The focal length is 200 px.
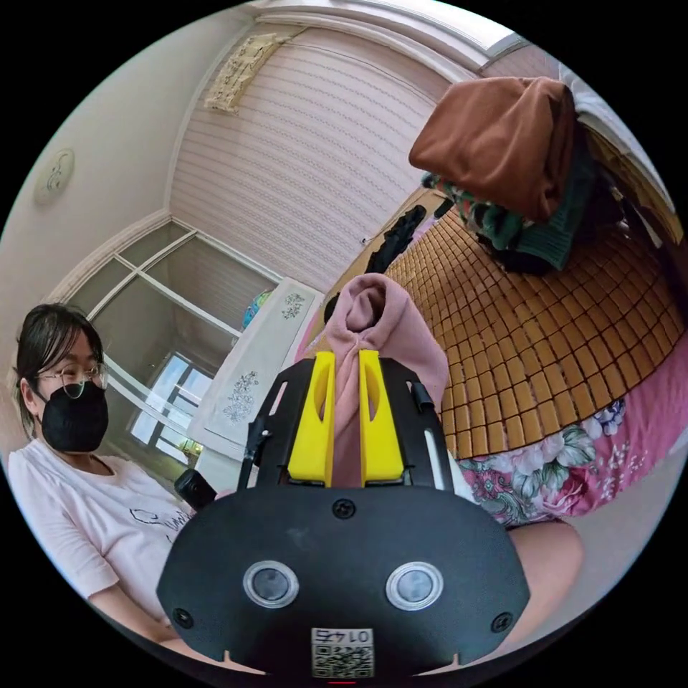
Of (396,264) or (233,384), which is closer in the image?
(396,264)

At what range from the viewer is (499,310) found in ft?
0.94

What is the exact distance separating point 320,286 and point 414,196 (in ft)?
4.48

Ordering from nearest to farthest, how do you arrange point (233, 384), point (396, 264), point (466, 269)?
point (466, 269) → point (396, 264) → point (233, 384)

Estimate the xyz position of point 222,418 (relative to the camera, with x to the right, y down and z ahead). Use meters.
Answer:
(-0.890, 0.485, 1.257)

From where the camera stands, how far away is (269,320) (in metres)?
1.79

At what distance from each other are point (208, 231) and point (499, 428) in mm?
2851

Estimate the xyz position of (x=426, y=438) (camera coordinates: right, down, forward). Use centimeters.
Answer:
(3.0, 3.2, 6.7)

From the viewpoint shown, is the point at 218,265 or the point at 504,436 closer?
the point at 504,436

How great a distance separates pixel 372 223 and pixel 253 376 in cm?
168.8

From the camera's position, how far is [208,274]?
2117 millimetres

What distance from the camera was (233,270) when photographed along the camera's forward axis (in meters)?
2.09

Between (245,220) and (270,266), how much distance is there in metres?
0.60

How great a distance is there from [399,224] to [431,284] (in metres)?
0.67

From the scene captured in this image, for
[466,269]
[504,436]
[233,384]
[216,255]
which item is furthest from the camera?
[216,255]

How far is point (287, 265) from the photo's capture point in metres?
2.08

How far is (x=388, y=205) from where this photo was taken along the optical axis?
1470 mm

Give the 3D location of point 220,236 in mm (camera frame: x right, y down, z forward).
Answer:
(-1451, -1329, 1856)

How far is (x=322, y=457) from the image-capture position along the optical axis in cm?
6.3

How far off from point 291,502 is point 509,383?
30.2 centimetres

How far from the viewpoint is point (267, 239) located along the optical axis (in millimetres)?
1866

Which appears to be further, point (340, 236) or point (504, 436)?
point (340, 236)

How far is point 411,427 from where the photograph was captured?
7.1 centimetres
